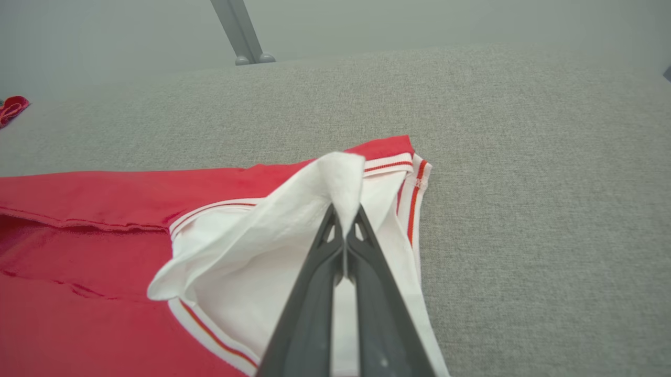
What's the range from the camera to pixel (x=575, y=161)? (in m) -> 0.18 metres or so.
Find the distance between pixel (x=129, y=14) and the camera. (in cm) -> 58 centimetres, roughly.
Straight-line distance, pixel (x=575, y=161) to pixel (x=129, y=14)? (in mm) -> Roughly 869 millimetres.
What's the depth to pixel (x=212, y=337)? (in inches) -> 5 inches or so.
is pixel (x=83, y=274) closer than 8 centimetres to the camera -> No
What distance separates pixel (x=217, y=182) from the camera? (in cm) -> The depth is 19 centimetres.
